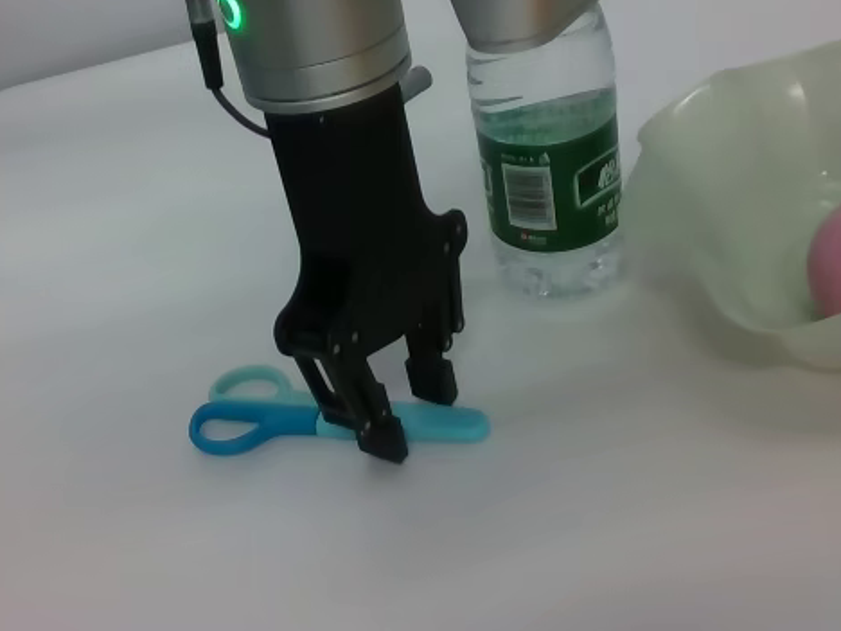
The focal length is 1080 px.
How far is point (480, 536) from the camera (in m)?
0.384
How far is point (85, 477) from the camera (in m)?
0.446
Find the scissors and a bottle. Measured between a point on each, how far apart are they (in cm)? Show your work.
Scissors: pixel (288, 410), depth: about 44.8 cm
Bottle: pixel (543, 101), depth: about 43.3 cm
Difference across the image: about 16.2 cm
Depth difference = 44.8 - 43.3 = 1.5 cm
Total distance = sqrt(difference across the image^2 + depth difference^2) = sqrt(16.2^2 + 1.5^2) = 16.3 cm
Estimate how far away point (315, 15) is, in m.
0.318
